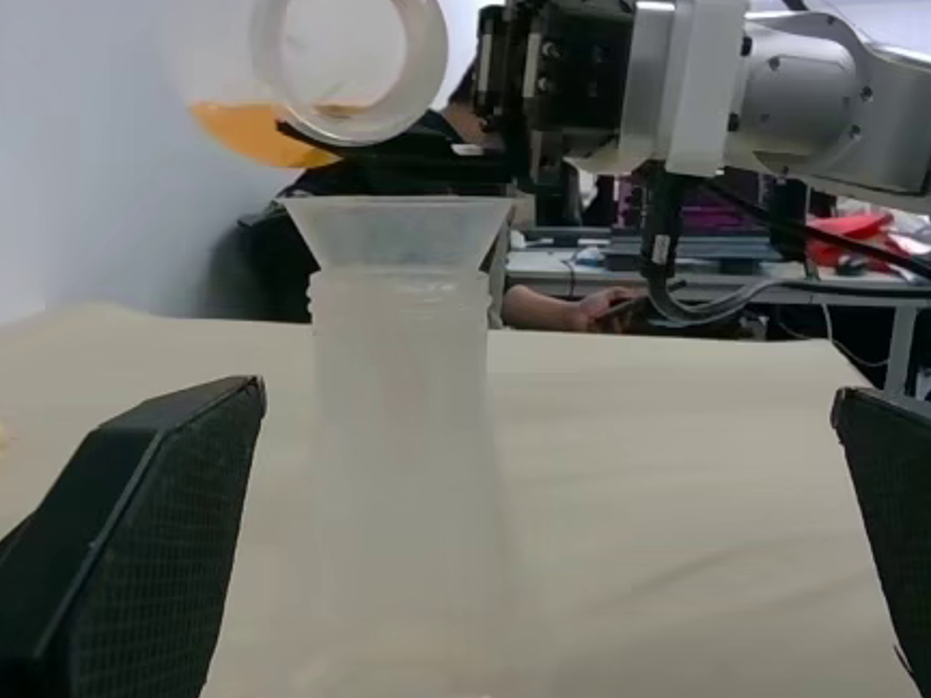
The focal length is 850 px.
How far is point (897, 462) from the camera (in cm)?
8.5
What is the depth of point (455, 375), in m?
0.205
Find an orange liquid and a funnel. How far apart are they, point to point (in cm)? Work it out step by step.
Orange liquid: at (285, 151), depth ≈ 25.4 cm
Funnel: at (419, 235), depth ≈ 19.1 cm
Difference in the image plane ≈ 5.7 cm
Depth difference = 25.4 - 19.1 = 6.3 cm
Straight-line distance = sqrt(difference in the image plane^2 + depth difference^2) = sqrt(5.7^2 + 6.3^2) = 8.5 cm
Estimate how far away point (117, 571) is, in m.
0.064
